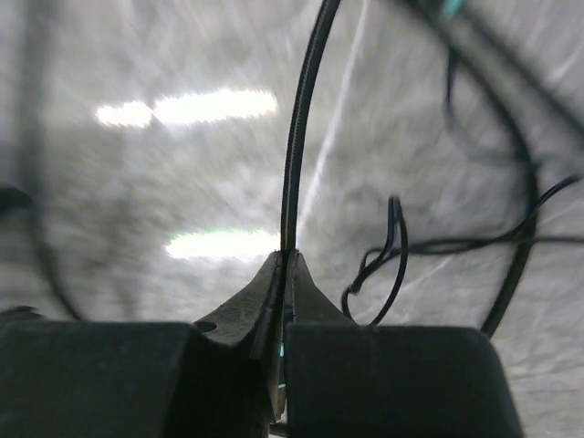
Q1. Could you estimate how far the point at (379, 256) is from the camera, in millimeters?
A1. ~200 mm

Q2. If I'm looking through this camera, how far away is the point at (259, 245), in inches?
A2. ~8.2 in

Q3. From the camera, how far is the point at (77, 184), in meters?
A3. ~0.212 m

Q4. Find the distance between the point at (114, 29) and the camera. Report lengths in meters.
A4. ~0.187 m

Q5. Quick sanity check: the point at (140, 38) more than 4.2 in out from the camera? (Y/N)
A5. Y

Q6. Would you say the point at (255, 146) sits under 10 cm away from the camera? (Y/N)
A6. N

